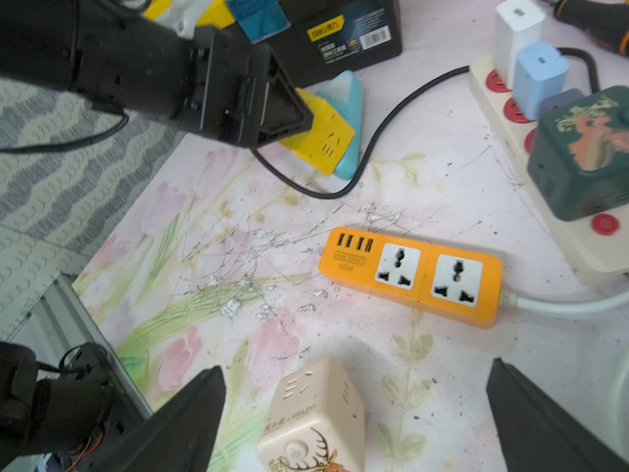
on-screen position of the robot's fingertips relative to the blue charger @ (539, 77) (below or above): below
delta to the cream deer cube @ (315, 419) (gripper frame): 24 mm left, 92 mm down, 43 mm forward
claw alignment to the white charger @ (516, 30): 137 mm right, 115 mm up
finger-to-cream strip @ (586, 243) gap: 204 mm
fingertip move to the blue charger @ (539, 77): 150 mm right, 82 mm up, 193 mm forward
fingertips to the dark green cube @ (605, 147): 150 mm right, 49 mm up, 108 mm forward
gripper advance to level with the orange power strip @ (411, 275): 134 mm
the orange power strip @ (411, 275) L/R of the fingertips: right
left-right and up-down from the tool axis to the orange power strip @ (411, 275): 48 mm right, 59 mm down
